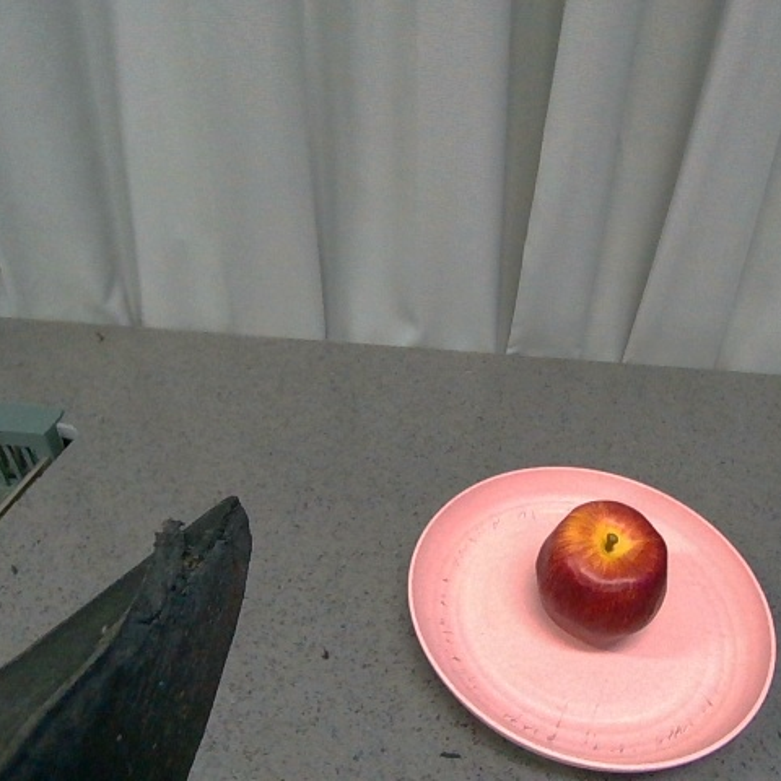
The gap between the jaw tips and the apple at (604,557) is about 0.291 metres.
Relative to my fingers, the plate at (658,700) is on my right.
The camera is separated from the plate at (658,700) by 0.376 metres.
